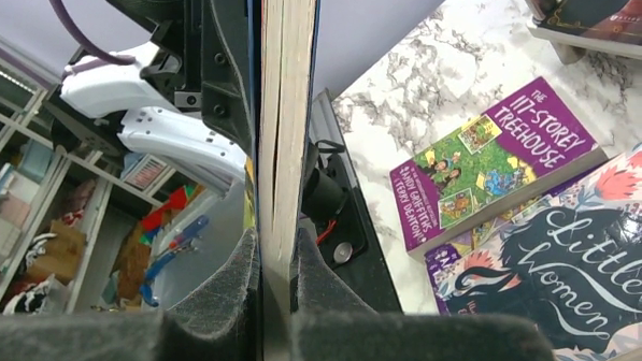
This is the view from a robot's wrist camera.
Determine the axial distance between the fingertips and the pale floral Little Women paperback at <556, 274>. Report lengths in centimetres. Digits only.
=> 6.4
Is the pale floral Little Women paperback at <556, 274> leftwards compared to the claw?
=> no
